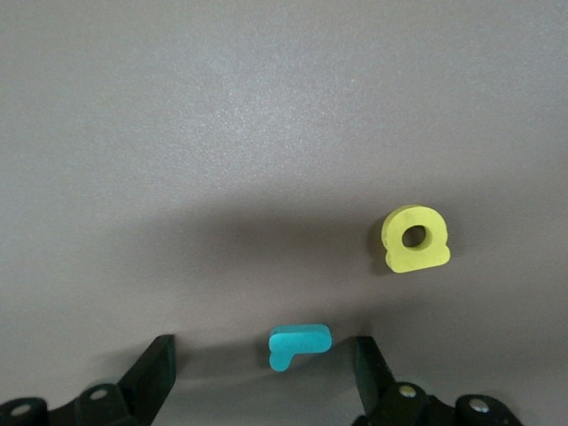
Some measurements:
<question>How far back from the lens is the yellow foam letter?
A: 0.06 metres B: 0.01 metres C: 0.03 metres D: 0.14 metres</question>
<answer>D</answer>
